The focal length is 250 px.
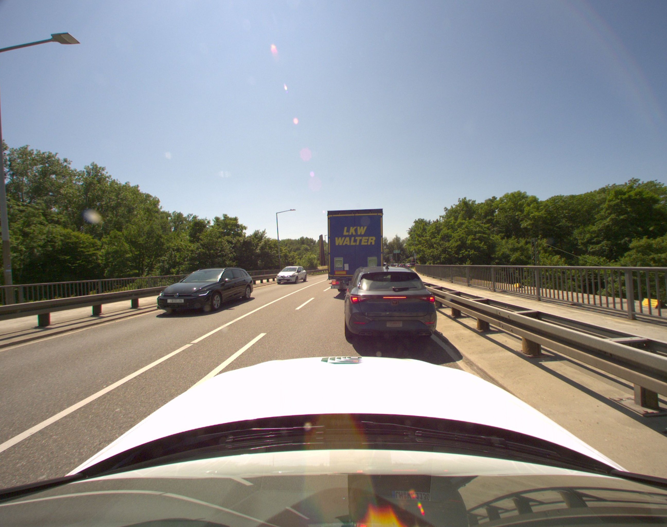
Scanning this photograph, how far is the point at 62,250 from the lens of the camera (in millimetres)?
32656

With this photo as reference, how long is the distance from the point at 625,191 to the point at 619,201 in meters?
4.78

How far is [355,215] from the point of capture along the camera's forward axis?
1163cm

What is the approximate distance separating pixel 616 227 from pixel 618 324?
2566 inches

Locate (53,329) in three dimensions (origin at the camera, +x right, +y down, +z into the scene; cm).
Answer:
(-690, 161, 604)

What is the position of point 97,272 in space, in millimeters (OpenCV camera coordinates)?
(-33404, 1472, 34603)

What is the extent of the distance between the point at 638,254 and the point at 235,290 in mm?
50192

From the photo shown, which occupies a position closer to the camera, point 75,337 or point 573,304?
point 75,337

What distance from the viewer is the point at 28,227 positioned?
1138 inches

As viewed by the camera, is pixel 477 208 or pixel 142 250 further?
pixel 477 208

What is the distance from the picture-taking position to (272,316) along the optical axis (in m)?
7.25

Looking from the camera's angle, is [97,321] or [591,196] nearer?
[97,321]

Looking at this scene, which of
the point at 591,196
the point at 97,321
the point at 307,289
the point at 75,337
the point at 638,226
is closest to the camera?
the point at 75,337

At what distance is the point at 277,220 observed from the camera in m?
32.9

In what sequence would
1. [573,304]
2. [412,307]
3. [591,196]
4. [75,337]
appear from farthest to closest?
[591,196]
[573,304]
[75,337]
[412,307]

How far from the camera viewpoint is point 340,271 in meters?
11.8

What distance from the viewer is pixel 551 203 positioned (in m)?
56.6

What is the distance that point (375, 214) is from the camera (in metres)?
11.5

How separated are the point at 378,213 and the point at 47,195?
2455 inches

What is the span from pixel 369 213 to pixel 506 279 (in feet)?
19.5

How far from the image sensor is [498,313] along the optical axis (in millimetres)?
3776

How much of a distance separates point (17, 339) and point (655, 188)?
284 ft

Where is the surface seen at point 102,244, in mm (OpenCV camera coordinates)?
(-38856, -2902, 41042)
